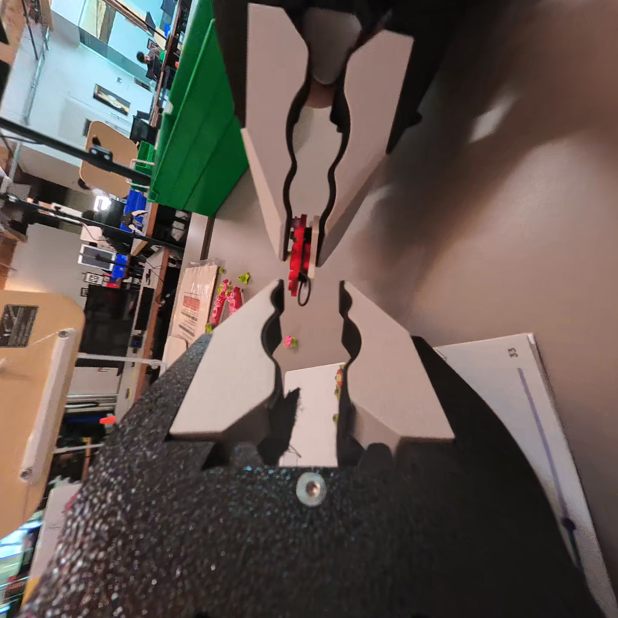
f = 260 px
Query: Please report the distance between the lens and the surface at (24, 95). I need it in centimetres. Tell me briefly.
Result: Seen from the camera, the surface at (24, 95) lies at a depth of 492.3 centimetres.
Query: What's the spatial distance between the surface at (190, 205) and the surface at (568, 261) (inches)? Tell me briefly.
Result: As the crow flies, the surface at (190, 205) to the surface at (568, 261) is 19.0 inches.
